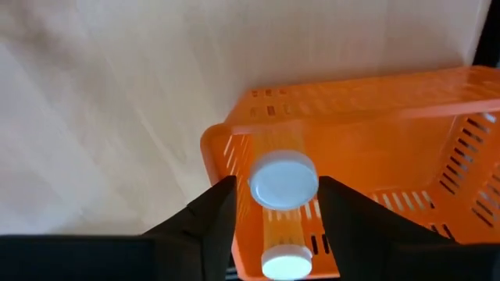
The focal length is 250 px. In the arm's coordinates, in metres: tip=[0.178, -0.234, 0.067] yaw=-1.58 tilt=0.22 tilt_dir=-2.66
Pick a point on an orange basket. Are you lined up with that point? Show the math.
Orange basket: pixel (400, 131)
Spot straight below the gripper: (258, 125)
Offset right in the image ≈ 0.088 m
Offset up in the image ≈ -0.002 m
Image right, in the arm's axes = (cos(yaw), sin(yaw)) = (cos(-1.58), sin(-1.58)) = (-0.009, -1.000)
Image up, in the arm's axes = (-sin(yaw), cos(yaw)) = (1.000, -0.009)
Move = offset right × image right + offset up × image up = 0.088 × (-0.009, -1.000) + (-0.002) × (1.000, -0.009) = (-0.003, -0.088) m
New position = tip + move = (0.178, -0.234) + (-0.003, -0.088) = (0.175, -0.322) m
Distance to move = √((-0.003)² + (-0.088)²) = 0.088 m
Lined up (within 0.02 m)? 0.088 ≥ 0.02, so no
